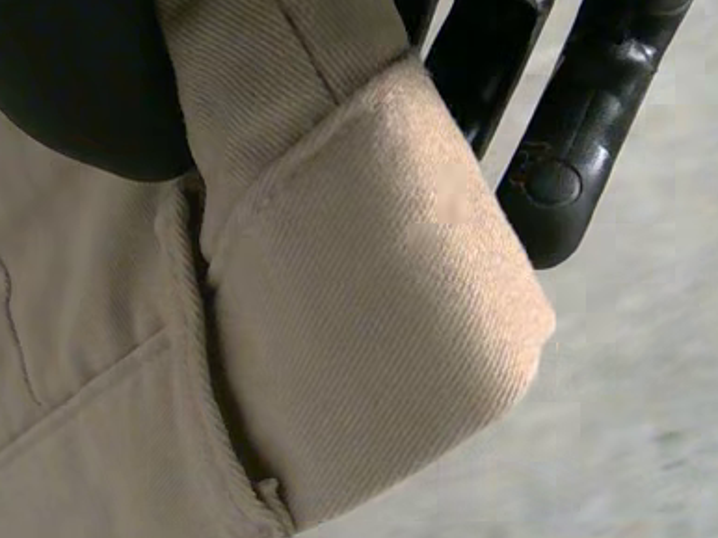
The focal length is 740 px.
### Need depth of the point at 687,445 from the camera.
Seen from the camera, the point at 687,445 lies at a depth of 26.9 in.

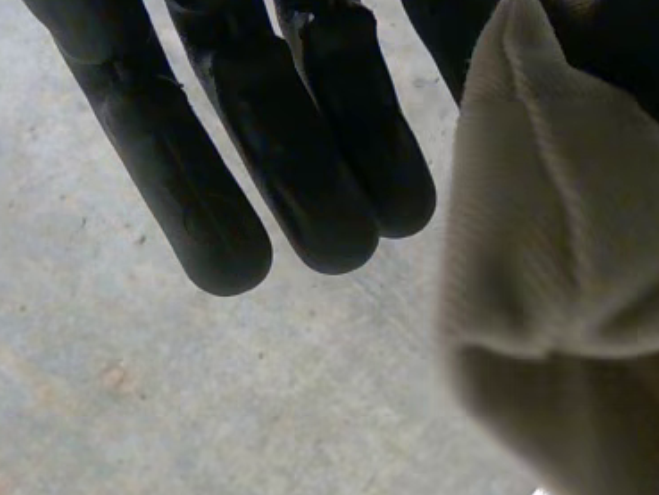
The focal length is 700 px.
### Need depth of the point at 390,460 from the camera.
Seen from the camera, the point at 390,460 lies at a depth of 28.8 in.

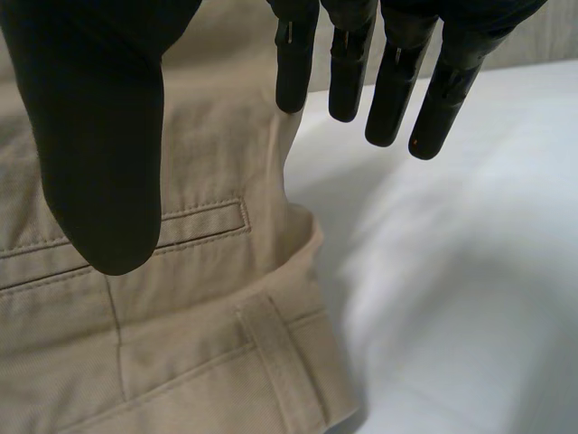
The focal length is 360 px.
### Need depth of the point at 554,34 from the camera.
Seen from the camera, the point at 554,34 lies at a depth of 18.7 in.

